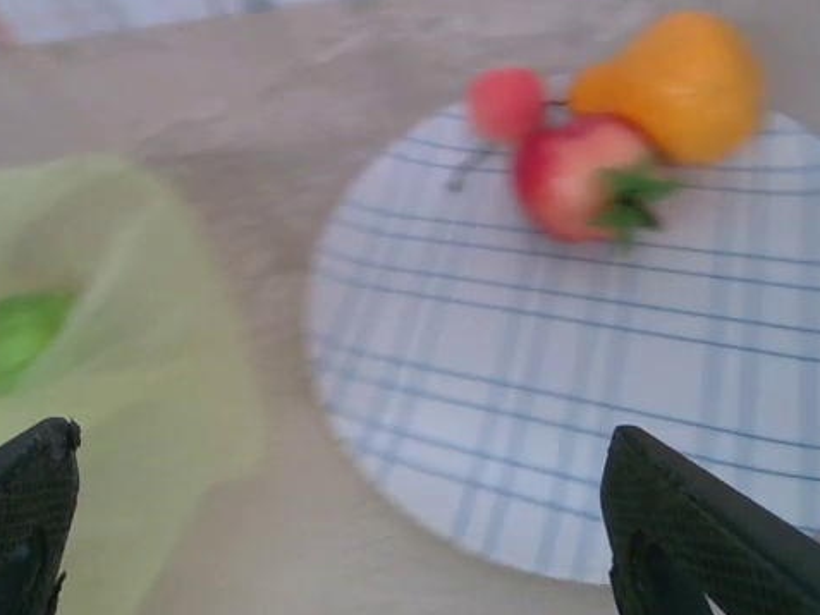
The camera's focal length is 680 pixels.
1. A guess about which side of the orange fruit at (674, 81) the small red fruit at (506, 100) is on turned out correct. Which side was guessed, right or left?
left
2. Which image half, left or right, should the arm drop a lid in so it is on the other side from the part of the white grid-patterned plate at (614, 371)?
left
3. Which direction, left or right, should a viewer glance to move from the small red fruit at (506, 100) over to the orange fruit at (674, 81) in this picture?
right
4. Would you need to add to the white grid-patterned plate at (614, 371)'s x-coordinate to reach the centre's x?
no
